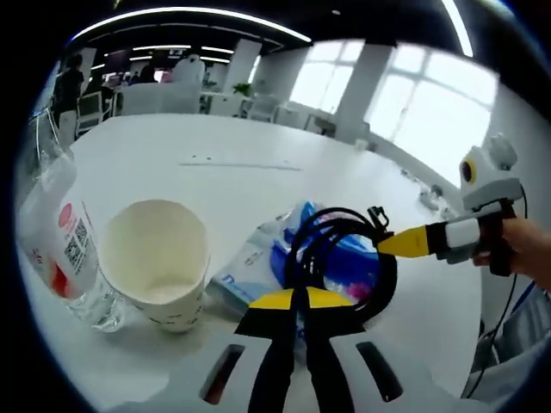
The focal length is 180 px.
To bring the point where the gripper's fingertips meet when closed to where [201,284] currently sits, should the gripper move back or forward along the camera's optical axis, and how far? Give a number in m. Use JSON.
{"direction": "back", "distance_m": 0.049}

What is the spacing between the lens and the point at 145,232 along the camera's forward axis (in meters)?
0.092

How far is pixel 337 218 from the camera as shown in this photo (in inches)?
6.34

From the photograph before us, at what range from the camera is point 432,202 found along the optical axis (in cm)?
68.3

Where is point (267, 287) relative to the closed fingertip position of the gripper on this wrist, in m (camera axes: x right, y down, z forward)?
(-0.022, 0.019, 0.031)

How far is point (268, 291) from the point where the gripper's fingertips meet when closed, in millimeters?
40

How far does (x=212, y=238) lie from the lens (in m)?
0.188

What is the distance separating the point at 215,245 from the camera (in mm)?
183

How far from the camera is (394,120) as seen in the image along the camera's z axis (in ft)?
6.564

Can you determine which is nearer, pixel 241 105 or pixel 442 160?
pixel 442 160

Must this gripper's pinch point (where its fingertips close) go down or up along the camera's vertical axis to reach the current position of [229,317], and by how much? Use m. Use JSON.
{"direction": "down", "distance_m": 0.037}

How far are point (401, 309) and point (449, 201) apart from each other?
2.140 meters

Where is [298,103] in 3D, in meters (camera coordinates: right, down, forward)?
(0.091, -2.294, 3.389)

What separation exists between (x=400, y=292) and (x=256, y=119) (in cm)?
313.0

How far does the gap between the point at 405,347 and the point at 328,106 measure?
352.5cm

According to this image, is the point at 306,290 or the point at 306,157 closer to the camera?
the point at 306,290

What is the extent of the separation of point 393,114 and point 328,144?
1889 mm

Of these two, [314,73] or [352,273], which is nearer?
[352,273]

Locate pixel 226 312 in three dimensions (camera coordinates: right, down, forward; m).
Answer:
(-0.056, 0.085, 0.129)

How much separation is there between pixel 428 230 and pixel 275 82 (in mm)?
5380

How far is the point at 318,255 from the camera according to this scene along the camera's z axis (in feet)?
0.527

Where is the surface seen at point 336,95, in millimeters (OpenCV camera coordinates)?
(755, -2091, 2726)

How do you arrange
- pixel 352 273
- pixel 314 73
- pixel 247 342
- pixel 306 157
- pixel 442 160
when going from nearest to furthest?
pixel 247 342, pixel 352 273, pixel 306 157, pixel 442 160, pixel 314 73

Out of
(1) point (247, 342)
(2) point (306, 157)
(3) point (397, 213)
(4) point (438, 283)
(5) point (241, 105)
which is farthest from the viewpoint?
(5) point (241, 105)

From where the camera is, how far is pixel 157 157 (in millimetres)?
285

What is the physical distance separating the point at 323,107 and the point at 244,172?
3351mm

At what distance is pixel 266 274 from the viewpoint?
6.57 inches
